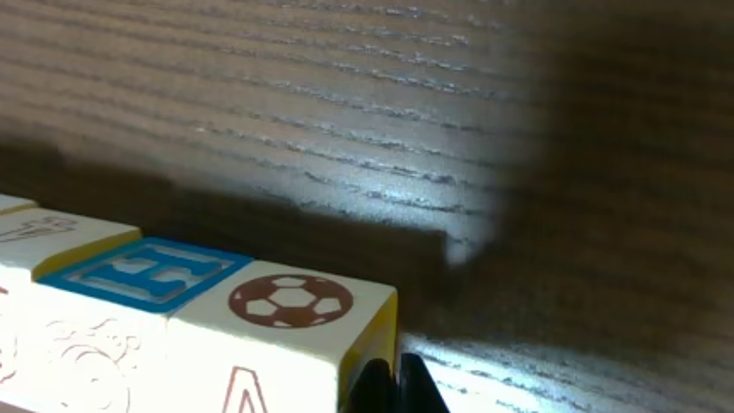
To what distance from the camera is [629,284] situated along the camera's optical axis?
0.301ft

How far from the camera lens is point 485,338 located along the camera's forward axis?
0.10 metres

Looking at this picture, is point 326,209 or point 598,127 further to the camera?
point 326,209

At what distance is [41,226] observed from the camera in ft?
0.39

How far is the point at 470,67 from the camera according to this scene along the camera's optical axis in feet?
0.30

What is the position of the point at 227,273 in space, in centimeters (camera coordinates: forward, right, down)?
(10.6, -2.6, 1.3)

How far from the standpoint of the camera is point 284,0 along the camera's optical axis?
10.2 centimetres

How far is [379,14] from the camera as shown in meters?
0.10

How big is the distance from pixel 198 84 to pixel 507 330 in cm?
7.7

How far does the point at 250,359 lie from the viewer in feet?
0.28

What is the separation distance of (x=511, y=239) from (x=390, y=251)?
0.02 meters

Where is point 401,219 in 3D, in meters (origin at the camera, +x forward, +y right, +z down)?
(0.103, 0.007, 0.002)

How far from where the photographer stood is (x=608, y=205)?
0.09 meters

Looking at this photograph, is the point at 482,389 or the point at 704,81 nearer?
the point at 704,81

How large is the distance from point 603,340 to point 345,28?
0.07 metres

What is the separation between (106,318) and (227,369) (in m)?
0.02

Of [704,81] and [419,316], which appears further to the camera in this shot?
[419,316]

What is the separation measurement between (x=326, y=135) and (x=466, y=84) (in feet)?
0.09

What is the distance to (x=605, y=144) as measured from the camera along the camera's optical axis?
8.8 centimetres

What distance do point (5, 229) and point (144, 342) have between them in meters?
0.05

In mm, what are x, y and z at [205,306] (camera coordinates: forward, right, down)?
(92, -27, 17)
